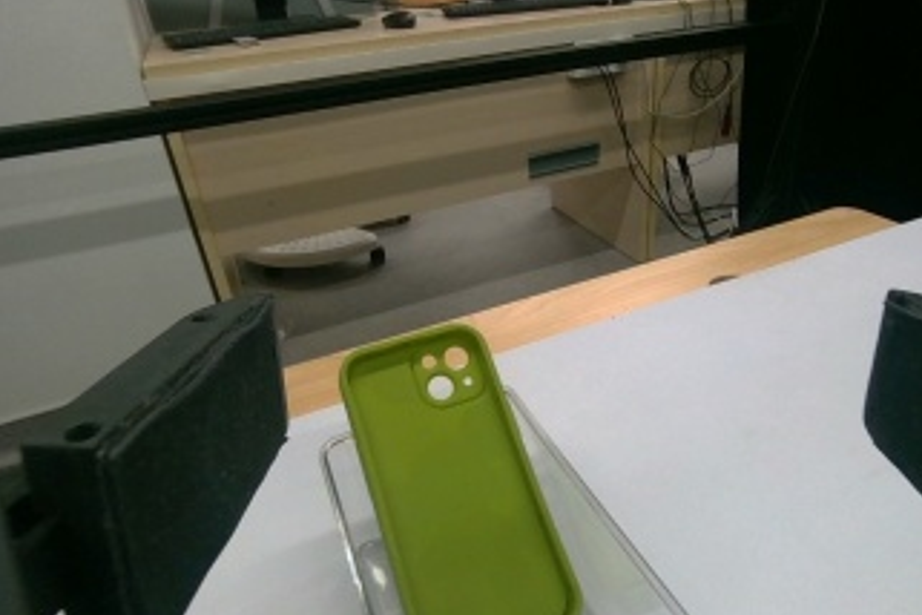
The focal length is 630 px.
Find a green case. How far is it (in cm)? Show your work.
Pixel: (478, 558)
Endpoints: (377, 510), (529, 466)
Size in pixels = sqrt((529 - 377)^2 + (510 - 466)^2) = 158 px
Real size ≈ 7.3 cm
Depth = focal length * real size / size in pixels = 630 * 7.3 / 158 = 29.1 cm
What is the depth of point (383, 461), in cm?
29.2
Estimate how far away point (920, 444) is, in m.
0.082
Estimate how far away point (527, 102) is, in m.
1.521
